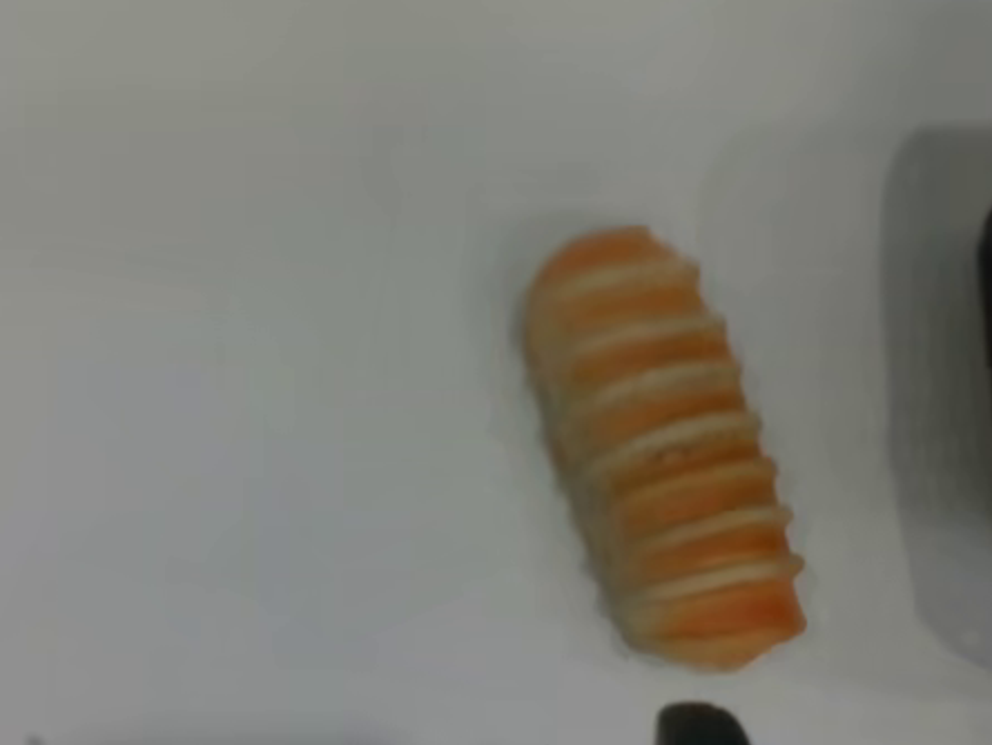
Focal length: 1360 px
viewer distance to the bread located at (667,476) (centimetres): 41.0
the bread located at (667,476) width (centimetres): 6.5
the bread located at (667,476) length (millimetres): 144
